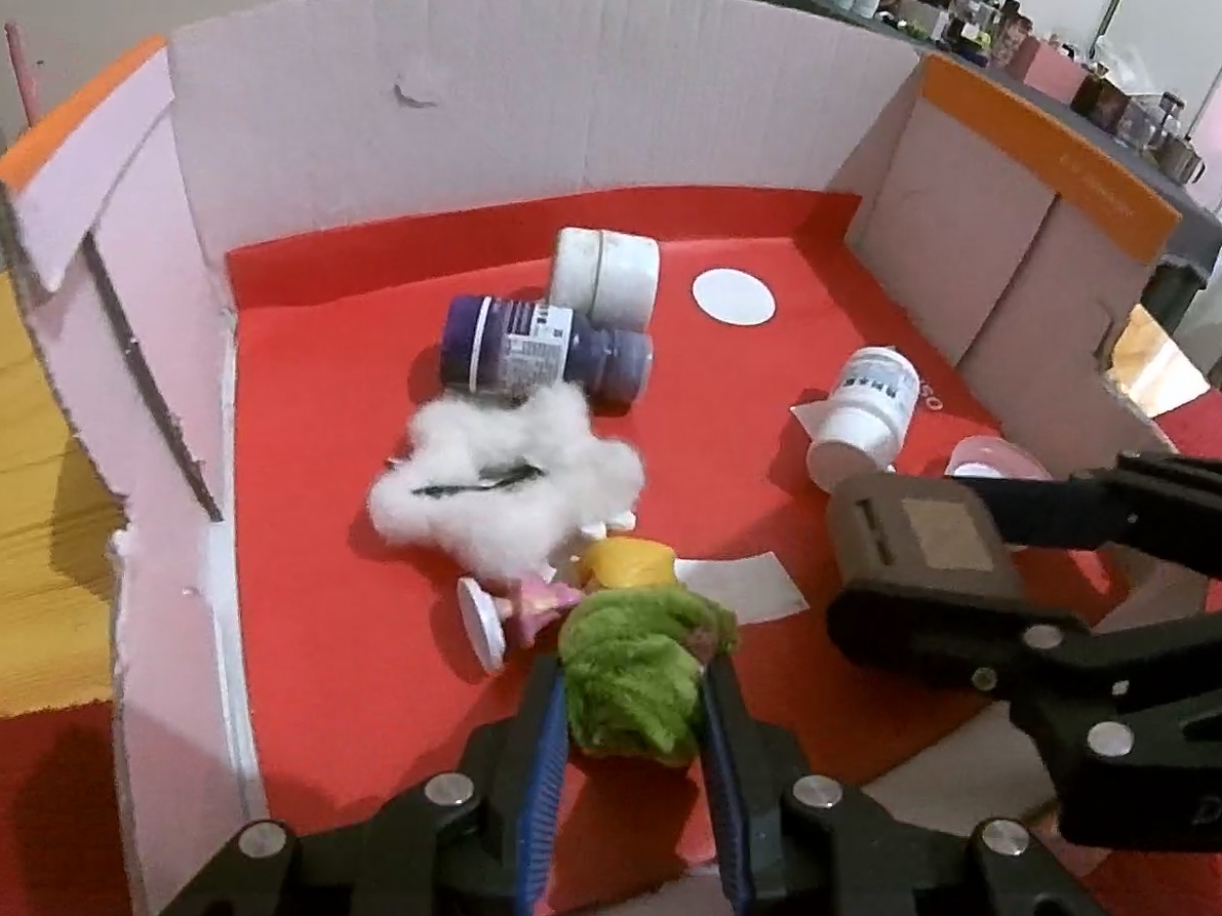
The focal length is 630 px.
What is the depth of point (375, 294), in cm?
19.6
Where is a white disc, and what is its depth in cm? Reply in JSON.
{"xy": [734, 297], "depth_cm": 22.6}
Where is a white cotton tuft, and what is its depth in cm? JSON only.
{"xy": [508, 478], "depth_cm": 14.7}
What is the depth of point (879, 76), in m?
0.193
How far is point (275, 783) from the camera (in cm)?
11.0
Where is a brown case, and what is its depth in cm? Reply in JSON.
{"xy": [922, 536], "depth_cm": 12.6}
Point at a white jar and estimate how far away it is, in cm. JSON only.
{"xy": [605, 275], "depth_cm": 17.5}
